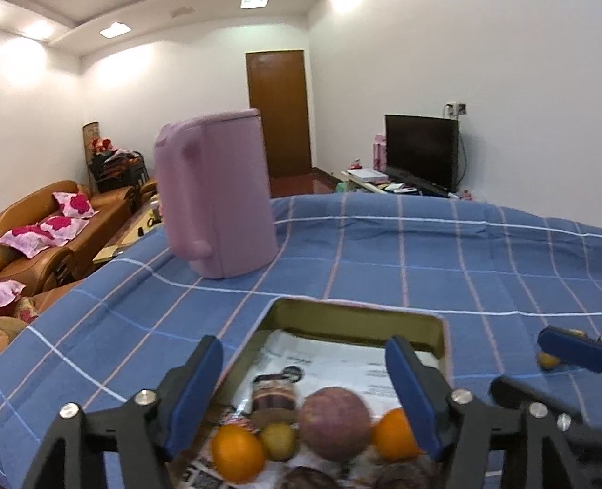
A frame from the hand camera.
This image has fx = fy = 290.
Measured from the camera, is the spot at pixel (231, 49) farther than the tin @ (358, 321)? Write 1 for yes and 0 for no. 1
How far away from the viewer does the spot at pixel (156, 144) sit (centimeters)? 25.4cm
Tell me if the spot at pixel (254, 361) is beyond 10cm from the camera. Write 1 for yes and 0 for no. 1
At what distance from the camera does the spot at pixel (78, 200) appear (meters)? 2.248m
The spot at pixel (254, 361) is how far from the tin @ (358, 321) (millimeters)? 95mm
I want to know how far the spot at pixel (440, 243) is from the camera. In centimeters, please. 38.6cm
